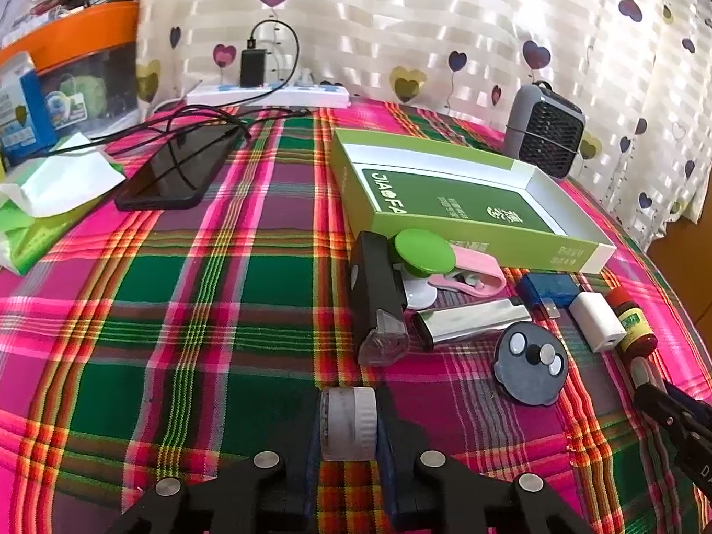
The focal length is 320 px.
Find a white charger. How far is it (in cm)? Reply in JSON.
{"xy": [596, 318], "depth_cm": 16.7}
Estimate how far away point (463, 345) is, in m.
0.16
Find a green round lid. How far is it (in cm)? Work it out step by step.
Pixel: (422, 250)
Opposite edges: (398, 232), (451, 270)
Size in the image = √((451 - 398)² + (270 - 232)²) = 65 px
Real size ≈ 3.3 cm
Depth = focal length × real size / size in the image = 320 × 3.3 / 65 = 16.2 cm
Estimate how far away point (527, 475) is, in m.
0.06
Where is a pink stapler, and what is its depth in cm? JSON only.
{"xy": [477, 274], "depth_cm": 17.5}
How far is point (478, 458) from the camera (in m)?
0.12
